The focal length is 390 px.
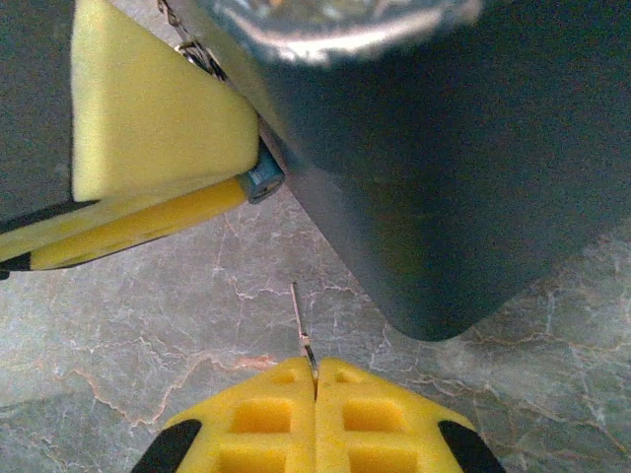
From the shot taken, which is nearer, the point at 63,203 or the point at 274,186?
the point at 63,203

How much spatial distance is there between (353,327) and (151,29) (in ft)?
1.199

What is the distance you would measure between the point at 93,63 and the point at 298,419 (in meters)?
0.069

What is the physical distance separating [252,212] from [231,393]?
128mm

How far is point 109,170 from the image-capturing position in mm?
65

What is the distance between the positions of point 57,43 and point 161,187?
0.028 meters

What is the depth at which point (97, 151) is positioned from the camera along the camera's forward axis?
63 mm

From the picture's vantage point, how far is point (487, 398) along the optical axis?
0.360ft

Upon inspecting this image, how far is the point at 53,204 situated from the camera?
61 millimetres

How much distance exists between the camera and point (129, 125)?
67mm

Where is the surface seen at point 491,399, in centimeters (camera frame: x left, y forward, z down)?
(-4.9, 10.9, 4.7)

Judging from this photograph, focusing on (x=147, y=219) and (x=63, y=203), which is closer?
(x=63, y=203)

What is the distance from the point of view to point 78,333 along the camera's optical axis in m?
0.248

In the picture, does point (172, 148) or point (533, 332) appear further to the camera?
point (533, 332)

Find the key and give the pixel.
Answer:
(298, 315)

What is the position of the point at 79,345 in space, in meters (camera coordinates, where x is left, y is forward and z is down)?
(0.153, 0.243, 0.071)

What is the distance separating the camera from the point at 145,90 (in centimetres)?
6.9

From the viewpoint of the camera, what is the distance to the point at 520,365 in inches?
4.26
